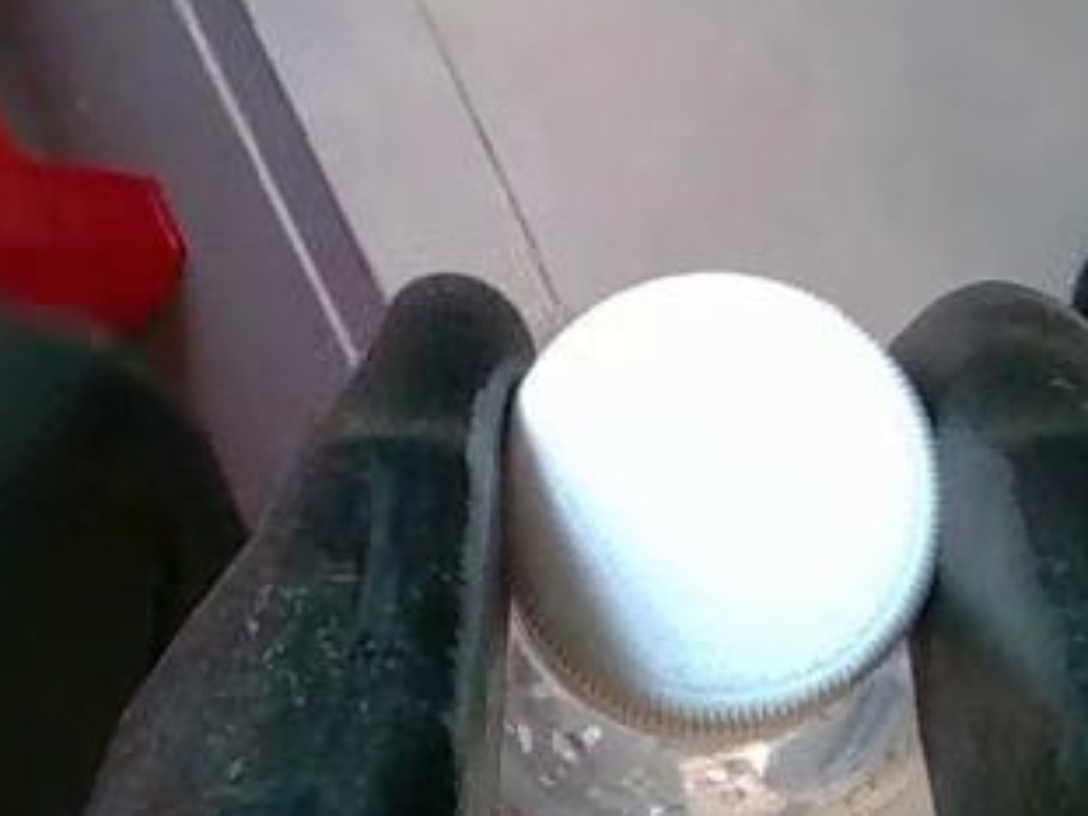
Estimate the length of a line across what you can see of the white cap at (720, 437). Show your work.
Physical size ≈ 2.7 cm
Endpoints: (720, 274), (720, 730)
Apparent size = 730 − 274 = 456 px
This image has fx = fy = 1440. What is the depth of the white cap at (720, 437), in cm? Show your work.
Distance from the camera = focal length × physical size ÷ apparent size = 1440 × 2.7 ÷ 456 = 8.5 cm
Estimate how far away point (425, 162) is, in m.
0.702
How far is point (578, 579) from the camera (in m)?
0.082
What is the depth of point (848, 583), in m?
0.080
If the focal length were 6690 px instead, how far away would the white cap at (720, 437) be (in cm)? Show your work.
Distance from the camera = focal length × physical size ÷ apparent size = 6690 × 2.7 ÷ 456 = 39.6 cm
